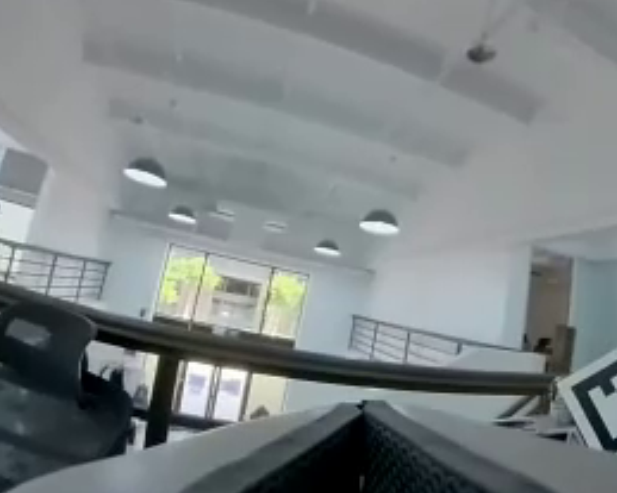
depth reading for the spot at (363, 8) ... 3.04 meters.
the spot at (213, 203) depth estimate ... 7.19 meters.
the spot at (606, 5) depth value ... 1.93 meters.
